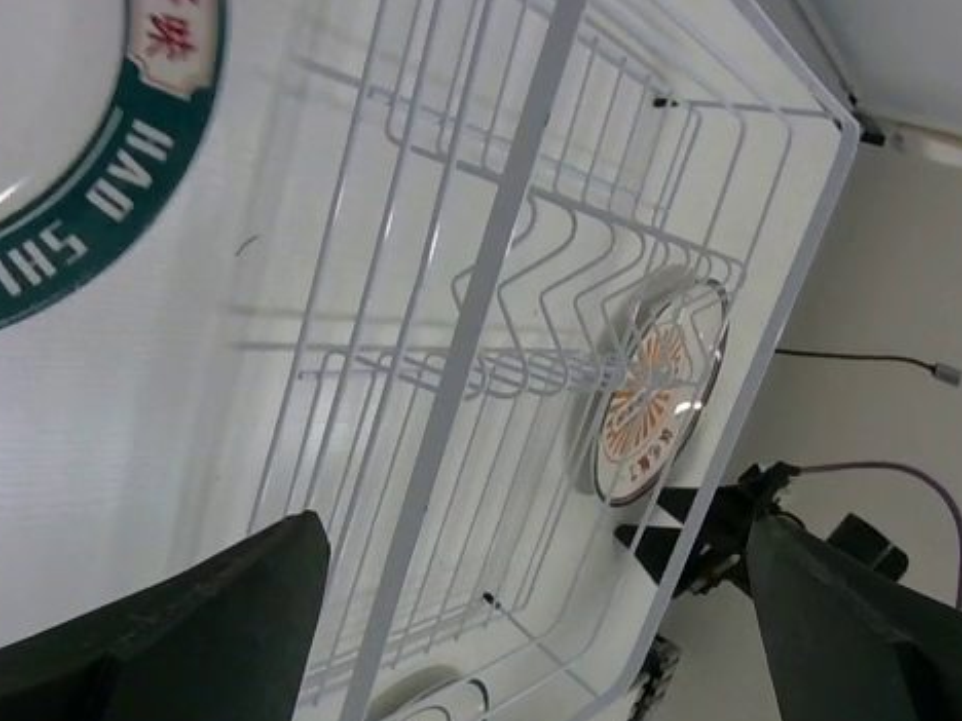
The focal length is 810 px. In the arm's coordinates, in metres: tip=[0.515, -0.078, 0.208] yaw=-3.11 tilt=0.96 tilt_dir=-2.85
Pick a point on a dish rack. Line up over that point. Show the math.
Dish rack: pixel (531, 130)
Going straight down, the gripper lands at: (36, 268)
Gap right in the picture ≈ 0.102 m
Gap up in the picture ≈ 0.032 m
Picture right, in the arm's axes = (cos(yaw), sin(yaw)) = (cos(-3.11), sin(-3.11)) = (-1.000, -0.032)
Picture up, in the arm's axes = (-sin(yaw), cos(yaw)) = (0.032, -1.000)
Move = gap right × picture right + gap up × picture up = 0.102 × (-1.000, -0.032) + 0.032 × (0.032, -1.000) = (-0.101, -0.035) m
Target = tip + move = (0.515, -0.078) + (-0.101, -0.035) = (0.414, -0.113) m
Length of the move = √((-0.101)² + (-0.035)²) = 0.107 m
Lined up already (within 0.02 m)? 0.107 ≥ 0.02, so no
